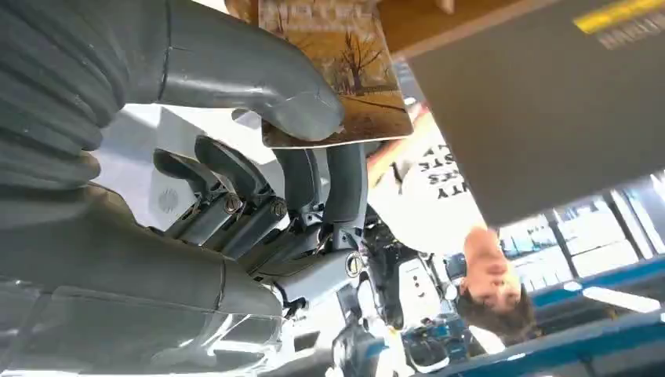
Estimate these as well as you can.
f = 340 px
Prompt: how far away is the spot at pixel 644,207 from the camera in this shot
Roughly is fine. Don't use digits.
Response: Four hundred ninety-six centimetres

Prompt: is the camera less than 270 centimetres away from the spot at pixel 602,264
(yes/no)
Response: No

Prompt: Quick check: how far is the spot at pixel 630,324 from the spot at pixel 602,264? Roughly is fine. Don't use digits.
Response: One hundred eighty-two centimetres

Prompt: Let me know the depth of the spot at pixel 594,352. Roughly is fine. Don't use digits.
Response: Three hundred fifty-nine centimetres

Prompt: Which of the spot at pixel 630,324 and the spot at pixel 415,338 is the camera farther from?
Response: The spot at pixel 630,324

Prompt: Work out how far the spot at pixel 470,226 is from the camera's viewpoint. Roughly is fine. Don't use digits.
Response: One hundred three centimetres

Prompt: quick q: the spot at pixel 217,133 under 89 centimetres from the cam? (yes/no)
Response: Yes

